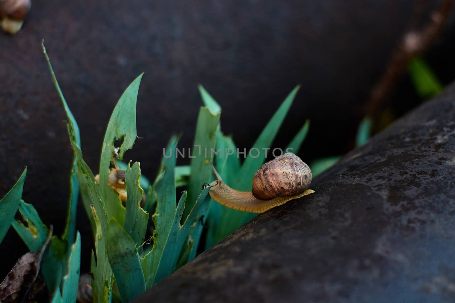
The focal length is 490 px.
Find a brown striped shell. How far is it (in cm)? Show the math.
Location: (281, 177)
Edges: (252, 188), (309, 167)
Size in the image = √((309 - 252)² + (188 - 167)²) = 61 px
Real size ≈ 3.1 cm
Depth = focal length · real size / size in the image = 490 · 3.1 / 61 = 24.9 cm
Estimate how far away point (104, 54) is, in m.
0.357
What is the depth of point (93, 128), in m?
0.349
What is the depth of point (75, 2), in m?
0.348
